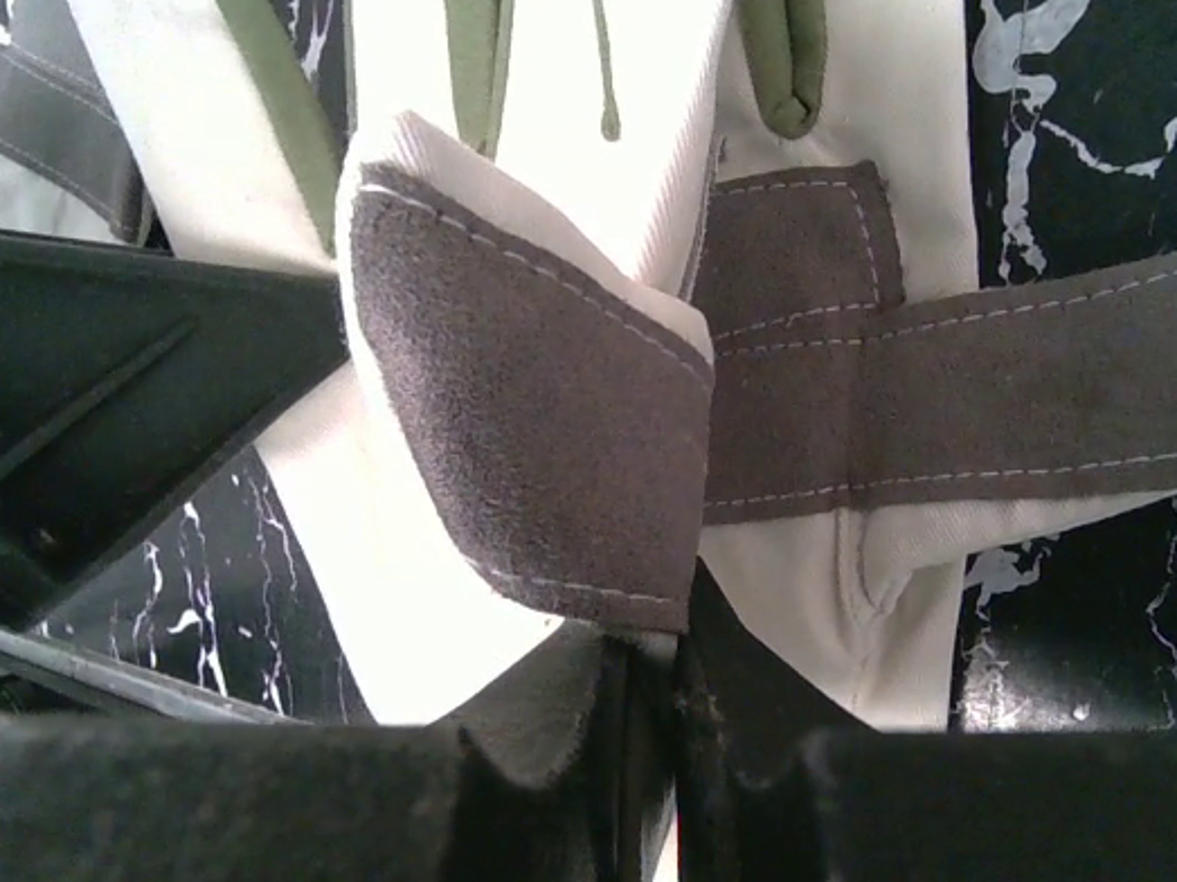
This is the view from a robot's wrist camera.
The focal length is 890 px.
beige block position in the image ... not in frame
